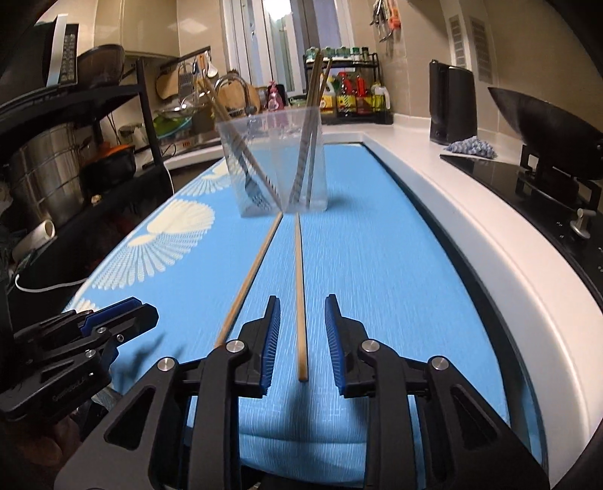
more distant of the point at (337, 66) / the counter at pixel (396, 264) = point at (337, 66)
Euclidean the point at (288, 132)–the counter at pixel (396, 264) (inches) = 8.5
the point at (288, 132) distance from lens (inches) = 11.2
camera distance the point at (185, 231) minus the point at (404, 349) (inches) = 7.9
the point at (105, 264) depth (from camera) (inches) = 10.9
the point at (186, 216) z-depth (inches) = 15.6
